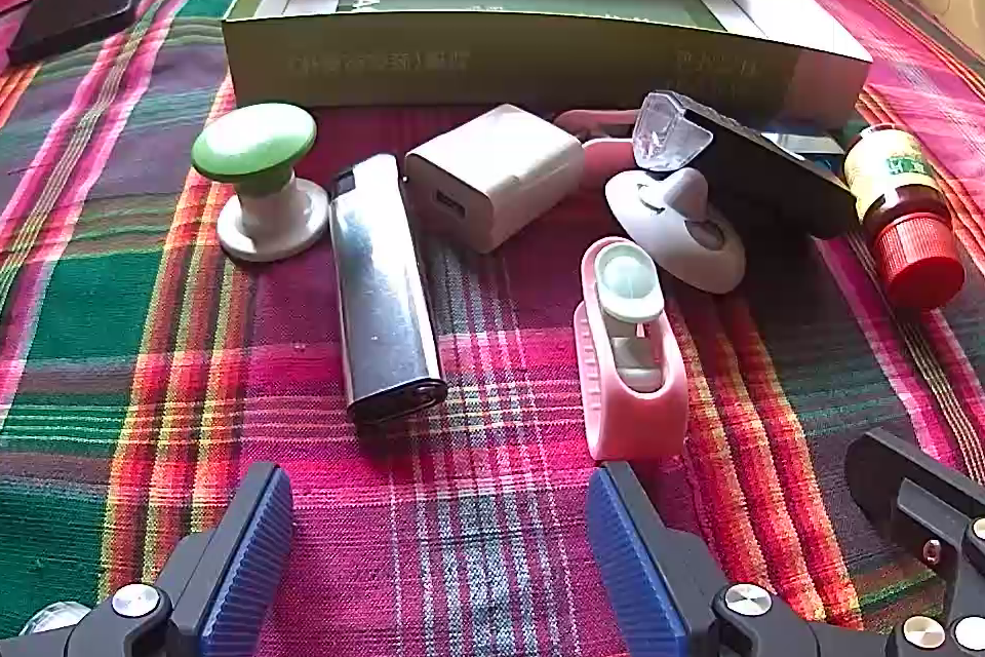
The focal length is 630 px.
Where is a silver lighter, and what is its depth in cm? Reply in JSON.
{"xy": [388, 346], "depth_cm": 13.6}
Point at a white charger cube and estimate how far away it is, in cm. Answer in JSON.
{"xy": [490, 175], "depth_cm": 15.6}
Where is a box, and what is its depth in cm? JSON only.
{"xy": [468, 31], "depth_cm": 18.7}
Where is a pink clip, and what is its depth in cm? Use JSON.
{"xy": [633, 379], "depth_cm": 11.9}
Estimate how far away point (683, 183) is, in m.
0.148
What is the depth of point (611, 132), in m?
0.185
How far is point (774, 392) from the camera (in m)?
0.139
